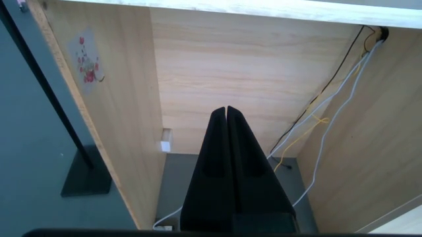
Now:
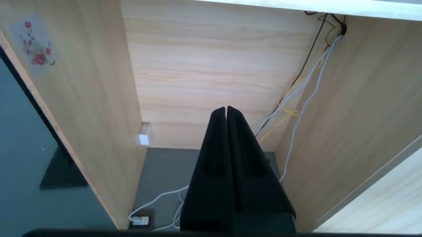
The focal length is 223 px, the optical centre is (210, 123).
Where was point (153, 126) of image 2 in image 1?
[174, 132]
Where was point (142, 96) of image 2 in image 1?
[165, 102]
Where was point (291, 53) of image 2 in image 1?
[324, 59]
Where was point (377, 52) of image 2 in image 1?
out of view
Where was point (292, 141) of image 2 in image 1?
[319, 148]
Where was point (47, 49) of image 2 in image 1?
[96, 65]
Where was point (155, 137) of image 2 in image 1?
[176, 144]
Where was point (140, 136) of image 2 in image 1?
[162, 143]
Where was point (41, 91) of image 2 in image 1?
[90, 110]
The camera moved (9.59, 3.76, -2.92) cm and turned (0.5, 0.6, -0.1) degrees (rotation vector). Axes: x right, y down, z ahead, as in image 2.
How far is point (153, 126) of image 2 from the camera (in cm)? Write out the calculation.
Match in image 1: (174, 132)
Lens distortion: small
With the camera's turn undone = (174, 132) rotated by (-0.5, -0.6, 0.1) degrees = (172, 134)
Shift in x = 172 - 153 = 19 px
Pixels from centre = 172 - 210 = -38 px
Depth = (focal length * move right - pixels from centre * move ahead) / shift = (223 * 9.59 - (-38) * (-2.92)) / 19 = (2138.57 - 110.96) / 19 = 2027.61 / 19 = 106.7 cm
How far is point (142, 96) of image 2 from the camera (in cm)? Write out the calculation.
Match in image 1: (165, 102)
Lens distortion: small
With the camera's turn undone = (165, 102) rotated by (-0.5, -0.6, 0.1) degrees = (163, 104)
Shift in x = 163 - 142 = 21 px
Pixels from centre = 163 - 210 = -47 px
Depth = (focal length * move right - pixels from centre * move ahead) / shift = (223 * 9.59 - (-47) * (-2.92)) / 21 = (2138.57 - 137.24) / 21 = 2001.33 / 21 = 95.3 cm
